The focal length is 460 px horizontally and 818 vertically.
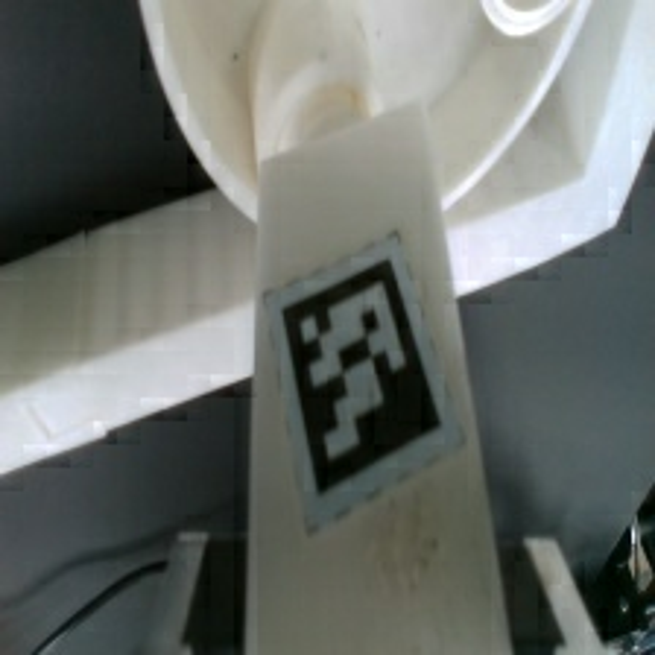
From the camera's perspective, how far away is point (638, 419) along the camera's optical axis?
0.312 m

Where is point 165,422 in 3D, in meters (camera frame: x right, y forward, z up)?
(-0.073, 0.203, -0.025)

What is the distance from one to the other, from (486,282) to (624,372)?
0.174 meters

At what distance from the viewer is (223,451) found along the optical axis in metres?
0.223

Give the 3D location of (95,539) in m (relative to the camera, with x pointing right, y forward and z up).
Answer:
(-0.121, 0.236, -0.062)

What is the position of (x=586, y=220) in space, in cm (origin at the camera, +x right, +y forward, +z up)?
(8.2, 14.9, 1.8)

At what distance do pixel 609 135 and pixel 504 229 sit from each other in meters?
0.032

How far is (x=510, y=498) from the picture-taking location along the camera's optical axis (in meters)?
0.328

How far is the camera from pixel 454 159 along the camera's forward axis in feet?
0.430

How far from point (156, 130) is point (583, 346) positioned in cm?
22.2

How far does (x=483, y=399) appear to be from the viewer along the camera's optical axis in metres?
0.254

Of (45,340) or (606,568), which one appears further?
(606,568)

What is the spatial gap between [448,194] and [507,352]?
0.124 meters

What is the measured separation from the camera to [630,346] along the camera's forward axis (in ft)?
0.856

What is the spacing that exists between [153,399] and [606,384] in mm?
257

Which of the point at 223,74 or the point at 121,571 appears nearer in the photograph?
the point at 223,74

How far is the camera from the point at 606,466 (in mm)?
339

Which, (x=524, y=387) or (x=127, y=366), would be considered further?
(x=524, y=387)

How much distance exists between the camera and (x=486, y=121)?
5.06 inches

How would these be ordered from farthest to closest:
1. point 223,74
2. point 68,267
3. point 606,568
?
point 606,568 > point 68,267 > point 223,74

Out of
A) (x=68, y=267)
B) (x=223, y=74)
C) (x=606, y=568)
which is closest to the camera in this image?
(x=223, y=74)

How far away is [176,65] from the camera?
0.095 metres

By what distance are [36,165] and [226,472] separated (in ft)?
0.406
